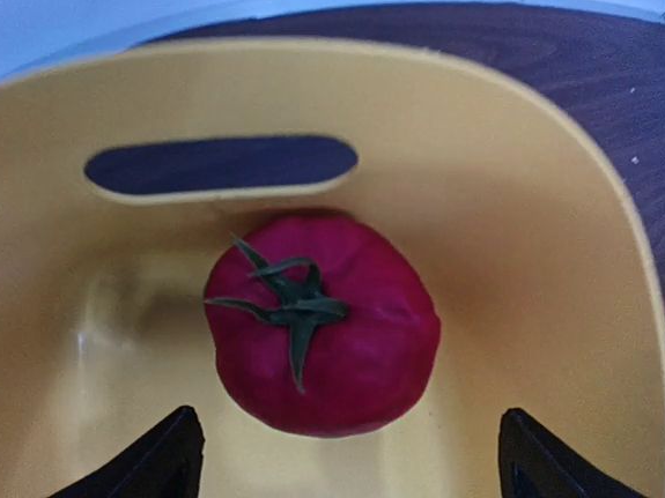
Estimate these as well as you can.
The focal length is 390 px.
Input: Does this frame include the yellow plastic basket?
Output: yes
